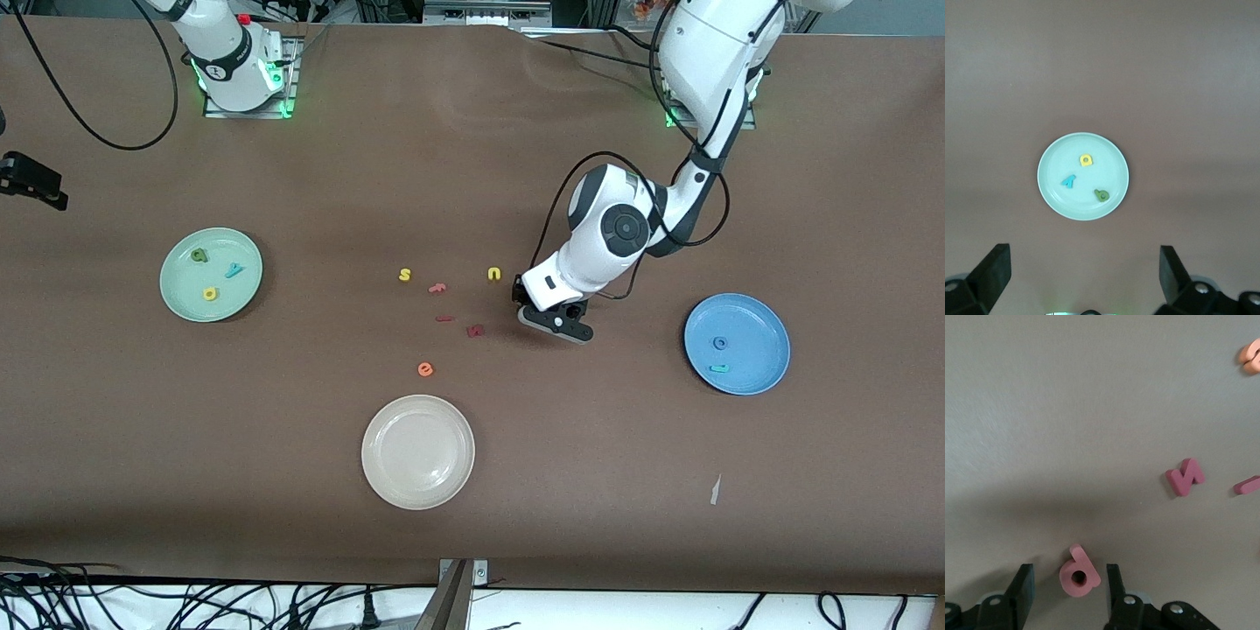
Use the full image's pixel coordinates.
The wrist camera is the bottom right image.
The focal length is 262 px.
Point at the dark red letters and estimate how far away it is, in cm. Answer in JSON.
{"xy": [1184, 476], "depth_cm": 19.5}
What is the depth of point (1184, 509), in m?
0.206
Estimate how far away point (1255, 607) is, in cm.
22.8
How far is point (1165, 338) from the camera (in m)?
0.195
